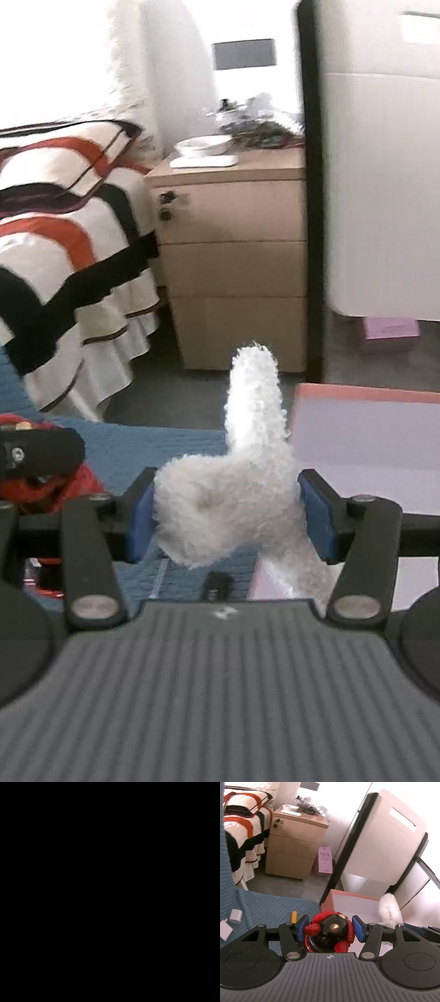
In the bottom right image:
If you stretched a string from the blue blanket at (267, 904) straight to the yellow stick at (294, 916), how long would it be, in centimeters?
12.3 cm.
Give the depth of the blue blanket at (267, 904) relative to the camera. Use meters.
0.449 m.
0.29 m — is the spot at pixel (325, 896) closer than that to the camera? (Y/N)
N.
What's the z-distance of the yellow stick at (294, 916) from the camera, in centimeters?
44.0 cm.
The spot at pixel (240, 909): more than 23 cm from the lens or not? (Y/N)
Y.
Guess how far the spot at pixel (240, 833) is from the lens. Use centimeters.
45.5 cm.
